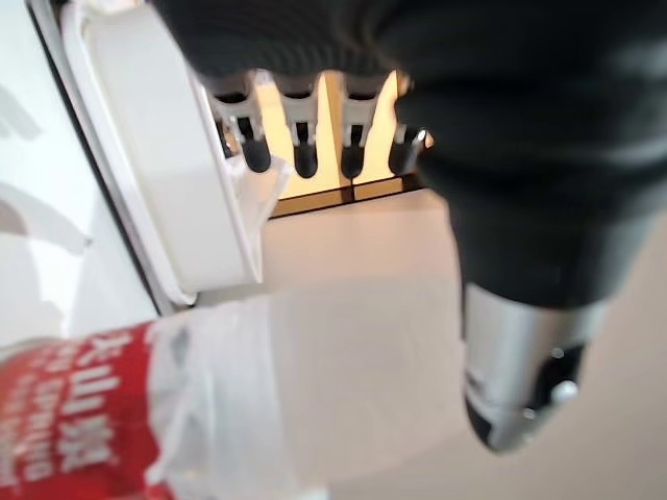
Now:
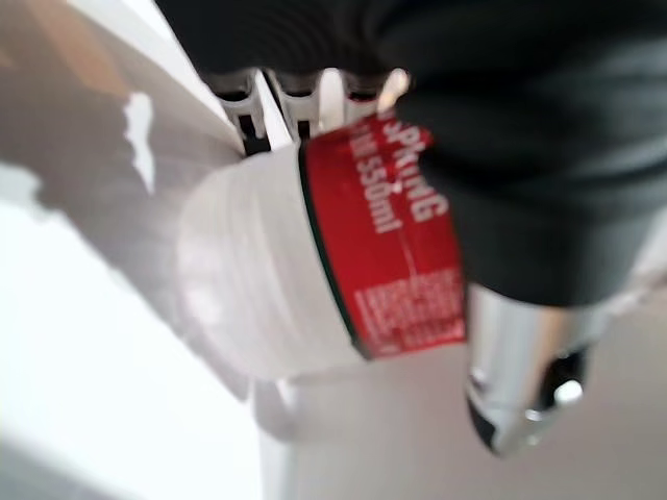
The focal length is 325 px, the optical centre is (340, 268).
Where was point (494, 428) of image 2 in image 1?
on the gripper
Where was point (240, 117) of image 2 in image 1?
on the gripper
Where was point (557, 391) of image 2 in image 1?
on the gripper
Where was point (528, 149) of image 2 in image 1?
on the gripper
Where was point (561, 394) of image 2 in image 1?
on the gripper
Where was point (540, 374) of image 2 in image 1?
on the gripper
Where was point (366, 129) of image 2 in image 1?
moved
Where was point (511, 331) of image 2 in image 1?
on the gripper
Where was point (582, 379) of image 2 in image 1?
on the gripper
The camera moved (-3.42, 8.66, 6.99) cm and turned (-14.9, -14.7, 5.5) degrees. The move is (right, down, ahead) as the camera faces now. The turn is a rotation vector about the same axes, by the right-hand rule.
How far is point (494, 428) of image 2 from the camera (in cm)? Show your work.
Match in image 1: it moves with the camera, so can't triangulate
Depth by eye: about 9.1 cm
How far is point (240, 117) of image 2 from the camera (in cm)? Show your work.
Match in image 1: it moves with the camera, so can't triangulate
Depth by eye: about 14.0 cm
